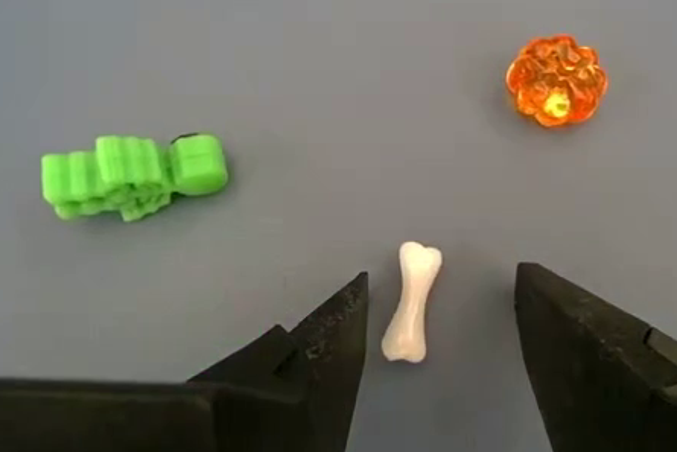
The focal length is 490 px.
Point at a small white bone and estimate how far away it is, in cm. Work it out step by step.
Position in the image: (402, 344)
Edge pixels: (402, 357), (422, 245)
Apparent span = √((422 - 402)² + (357 - 245)²) = 114 px
Actual span ≈ 2.3 cm
Depth = focal length × actual span / apparent span = 490 × 2.3 / 114 = 9.9 cm
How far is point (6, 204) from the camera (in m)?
0.105
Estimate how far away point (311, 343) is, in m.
0.068
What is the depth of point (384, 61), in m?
0.121
